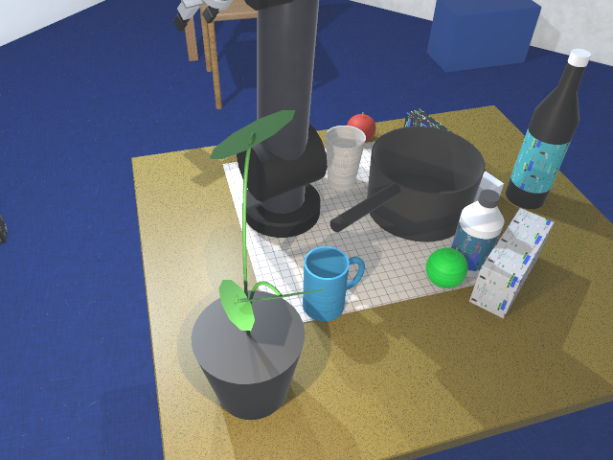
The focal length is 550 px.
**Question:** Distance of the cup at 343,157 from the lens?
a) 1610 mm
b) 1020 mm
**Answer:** b) 1020 mm

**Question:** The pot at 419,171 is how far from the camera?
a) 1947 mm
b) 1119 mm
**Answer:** b) 1119 mm

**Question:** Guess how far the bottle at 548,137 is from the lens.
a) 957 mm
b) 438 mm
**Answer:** a) 957 mm

